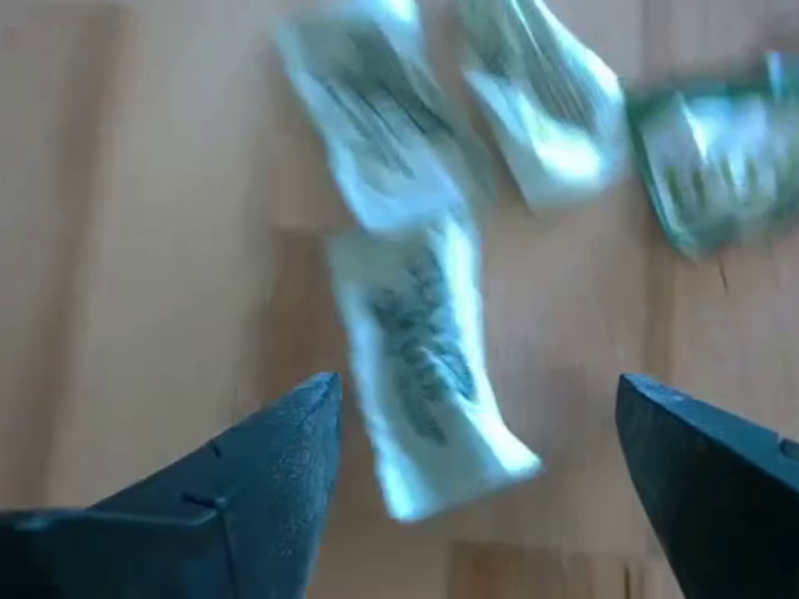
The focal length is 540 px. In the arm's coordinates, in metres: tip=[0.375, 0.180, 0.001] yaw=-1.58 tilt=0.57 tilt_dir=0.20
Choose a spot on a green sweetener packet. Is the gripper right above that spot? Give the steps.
Green sweetener packet: at (749, 140)
Where the gripper would land: (489, 394)
Error right in the picture ≈ 0.058 m
Error up in the picture ≈ 0.055 m
Picture right, in the arm's axes = (cos(yaw), sin(yaw)) = (cos(-1.58), sin(-1.58)) = (-0.009, -1.000)
Picture up, in the arm's axes = (-sin(yaw), cos(yaw)) = (1.000, -0.009)
Move = error right × picture right + error up × picture up = 0.058 × (-0.009, -1.000) + 0.055 × (1.000, -0.009) = (0.054, -0.058) m
Goal = tip + move = (0.375, 0.180) + (0.054, -0.058) = (0.429, 0.122) m
Distance to move = √(0.054² + (-0.058)²) = 0.079 m
Lined up (within 0.02 m)? 0.079 ≥ 0.02, so no
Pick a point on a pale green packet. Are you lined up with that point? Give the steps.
Pale green packet: at (546, 89)
Where the gripper would land: (489, 394)
Error right in the picture ≈ 0.014 m
Error up in the picture ≈ 0.068 m
Picture right, in the arm's axes = (cos(yaw), sin(yaw)) = (cos(-1.58), sin(-1.58)) = (-0.009, -1.000)
Picture up, in the arm's axes = (-sin(yaw), cos(yaw)) = (1.000, -0.009)
Move = error right × picture right + error up × picture up = 0.014 × (-0.009, -1.000) + 0.068 × (1.000, -0.009) = (0.068, -0.015) m
Goal = tip + move = (0.375, 0.180) + (0.068, -0.015) = (0.443, 0.165) m
Distance to move = √(0.068² + (-0.015)²) = 0.070 m
Lined up (within 0.02 m)? 0.070 ≥ 0.02, so no
